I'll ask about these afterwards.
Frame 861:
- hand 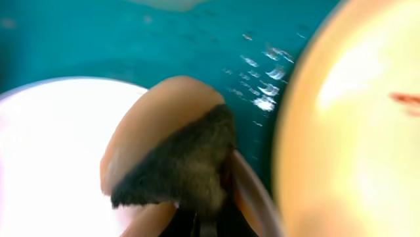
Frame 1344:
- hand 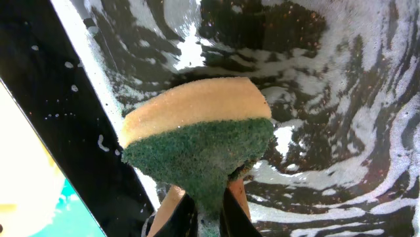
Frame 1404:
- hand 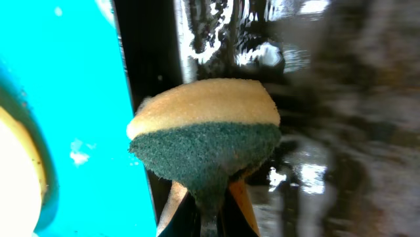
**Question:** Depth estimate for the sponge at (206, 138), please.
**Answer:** about 0.074 m

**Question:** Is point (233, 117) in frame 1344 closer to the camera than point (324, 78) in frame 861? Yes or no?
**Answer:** yes

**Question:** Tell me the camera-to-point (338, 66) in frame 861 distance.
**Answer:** about 0.105 m

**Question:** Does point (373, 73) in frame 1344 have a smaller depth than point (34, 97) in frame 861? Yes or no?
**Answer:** yes

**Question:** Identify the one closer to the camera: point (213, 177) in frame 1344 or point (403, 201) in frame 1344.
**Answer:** point (213, 177) in frame 1344

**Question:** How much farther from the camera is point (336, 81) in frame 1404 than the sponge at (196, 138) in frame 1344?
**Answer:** 0.022 m

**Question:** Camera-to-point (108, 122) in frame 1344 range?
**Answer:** about 0.122 m

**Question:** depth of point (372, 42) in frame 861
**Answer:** about 0.103 m

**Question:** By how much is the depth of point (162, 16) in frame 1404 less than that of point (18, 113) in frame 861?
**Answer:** 0.021 m

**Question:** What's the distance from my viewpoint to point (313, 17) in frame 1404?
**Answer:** about 0.089 m

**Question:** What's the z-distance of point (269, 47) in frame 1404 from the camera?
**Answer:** about 0.097 m

